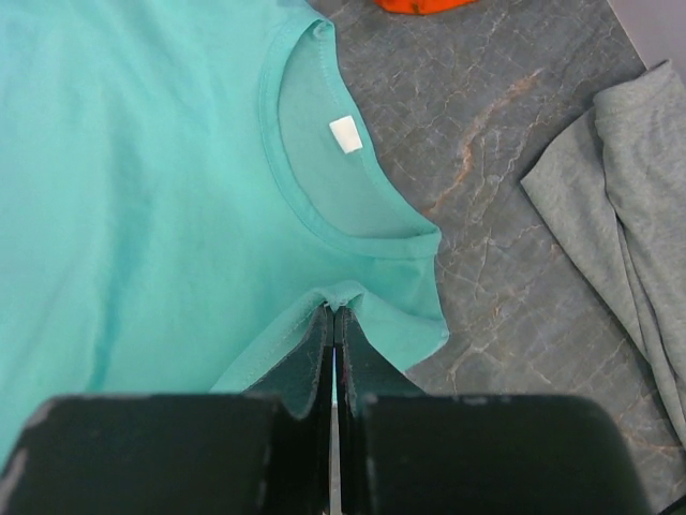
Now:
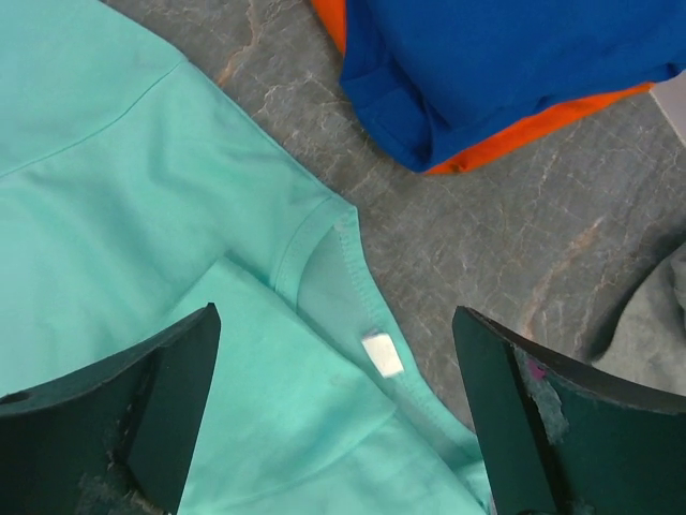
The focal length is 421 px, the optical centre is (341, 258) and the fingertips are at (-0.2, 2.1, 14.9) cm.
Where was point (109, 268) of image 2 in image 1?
[128, 50]
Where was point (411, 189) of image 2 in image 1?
[377, 24]
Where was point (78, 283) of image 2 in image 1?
[102, 59]
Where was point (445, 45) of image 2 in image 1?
out of view
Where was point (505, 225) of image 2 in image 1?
[455, 63]
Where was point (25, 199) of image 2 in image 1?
out of view
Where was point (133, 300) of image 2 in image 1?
[145, 77]
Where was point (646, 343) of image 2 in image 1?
[569, 169]
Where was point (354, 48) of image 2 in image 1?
out of view
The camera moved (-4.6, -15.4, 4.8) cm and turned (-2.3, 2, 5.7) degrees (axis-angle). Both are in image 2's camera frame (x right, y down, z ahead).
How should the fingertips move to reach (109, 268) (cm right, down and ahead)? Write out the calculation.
In image 1: (128, 50)
Lens distortion: small
Corrected for the turn = (128, 50) rotated by (2.3, -2, -5.7) degrees = (83, 48)
Shift in y = 48 − 268 = -220 px
Pixels from centre = 48 − 258 = -210 px
Depth = (focal length × move down − pixels from centre × move ahead) ÷ shift = (421 × (-15.4) − (-210) × 4.8) ÷ (-220) = (-6483.4 − (-1008)) ÷ (-220) = -5475.4 ÷ (-220) = 24.9 cm
Right of the camera = (x − centre x) × depth ÷ focal length = (109 − 341) × 24.9 ÷ 421 = -13.7 cm
Down from the camera = (y − centre y) × depth ÷ focal length = (268 − 258) × 24.9 ÷ 421 = 0.6 cm
From the fingertips = (right, down, depth) − fingertips = (-13.7, 0.6, 24.9) − (-0.2, 2.1, 14.9) = (-13.5, -1.5, 10.0) cm
Is that point where the fingertips would close? no
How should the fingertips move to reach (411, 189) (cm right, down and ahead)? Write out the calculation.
In image 1: (377, 24)
Lens distortion: small
Corrected for the turn = (377, 24) rotated by (2.3, -2, -5.7) degrees = (338, 0)
Shift in y = 0 − 189 = -189 px
Pixels from centre = 0 − 258 = -258 px
Depth = (focal length × move down − pixels from centre × move ahead) ÷ shift = (421 × (-15.4) − (-258) × 4.8) ÷ (-189) = (-6483.4 − (-1238.4)) ÷ (-189) = -5245 ÷ (-189) = 27.8 cm
Right of the camera = (x − centre x) × depth ÷ focal length = (411 − 341) × 27.8 ÷ 421 = 4.6 cm
Down from the camera = (y − centre y) × depth ÷ focal length = (189 − 258) × 27.8 ÷ 421 = -4.6 cm
From the fingertips = (right, down, depth) − fingertips = (4.6, -4.6, 27.8) − (-0.2, 2.1, 14.9) = (4.8, -6.7, 12.9) cm
Is that point where the fingertips would close? no
